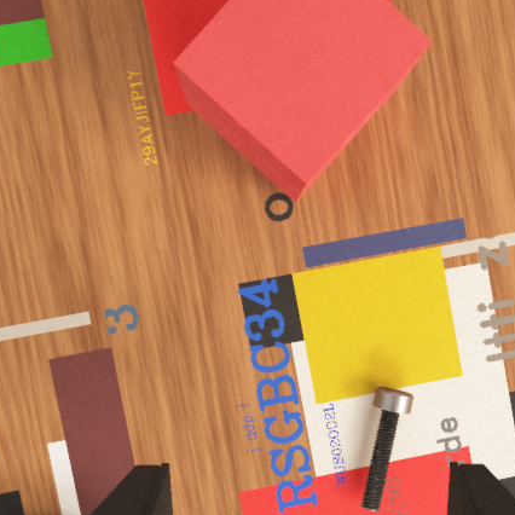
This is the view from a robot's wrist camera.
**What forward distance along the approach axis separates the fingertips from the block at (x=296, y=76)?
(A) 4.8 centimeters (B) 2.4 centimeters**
A

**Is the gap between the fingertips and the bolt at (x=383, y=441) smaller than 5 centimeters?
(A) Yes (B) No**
B

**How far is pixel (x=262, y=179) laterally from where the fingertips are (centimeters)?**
1.4 centimeters left

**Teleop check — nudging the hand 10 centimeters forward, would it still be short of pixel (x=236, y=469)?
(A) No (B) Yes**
A

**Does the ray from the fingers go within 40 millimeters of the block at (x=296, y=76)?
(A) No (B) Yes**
A

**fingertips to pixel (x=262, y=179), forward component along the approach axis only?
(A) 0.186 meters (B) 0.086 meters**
B

